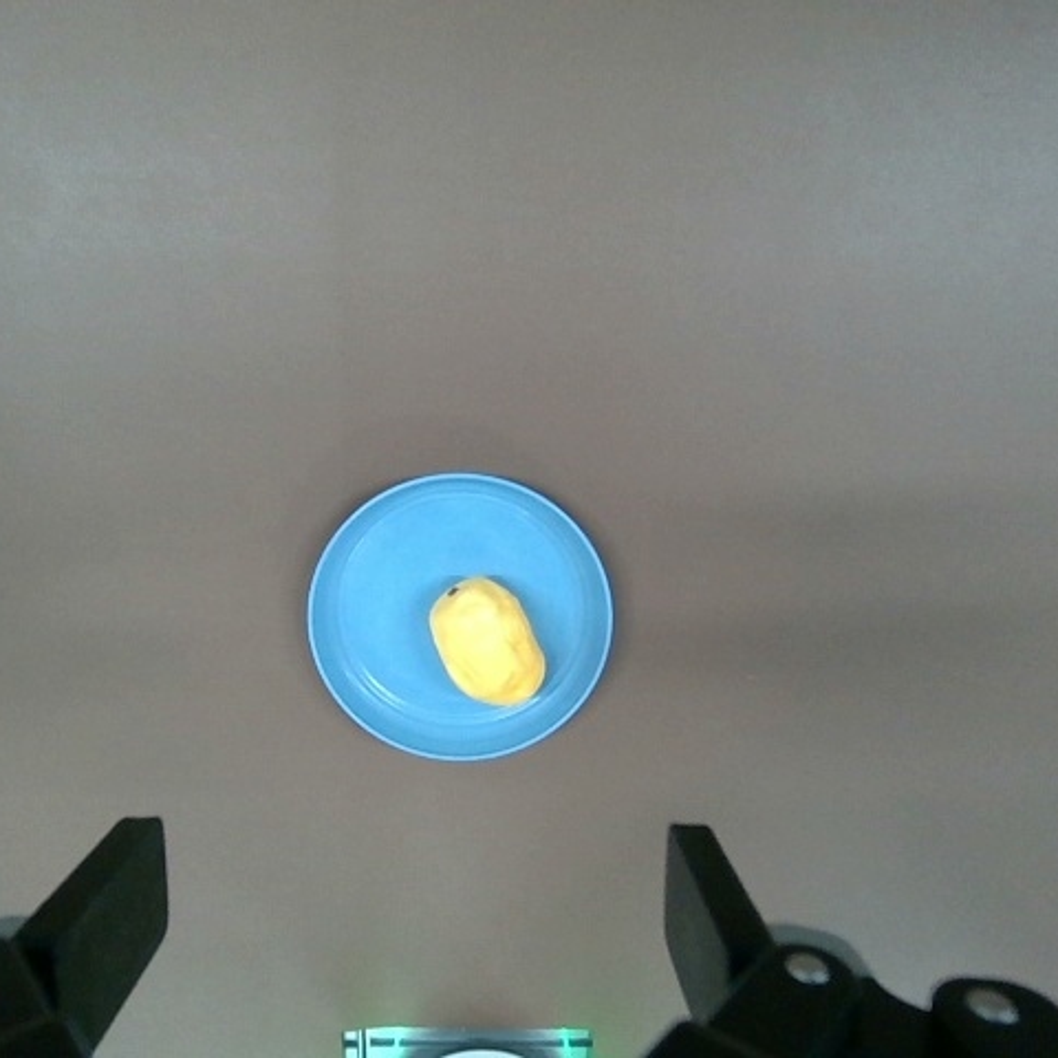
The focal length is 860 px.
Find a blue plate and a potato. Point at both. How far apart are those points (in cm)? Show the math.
Blue plate: pixel (437, 530), depth ≈ 55.3 cm
Potato: pixel (481, 629), depth ≈ 52.9 cm
Gap across the image ≈ 6.8 cm
Depth gap = 55.3 − 52.9 = 2.4 cm
Straight-line distance = √(gap across the image² + depth gap²) = √(6.8² + 2.4²) = 7.2 cm
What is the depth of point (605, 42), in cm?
48.9
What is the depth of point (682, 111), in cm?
49.8
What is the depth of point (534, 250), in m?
0.52
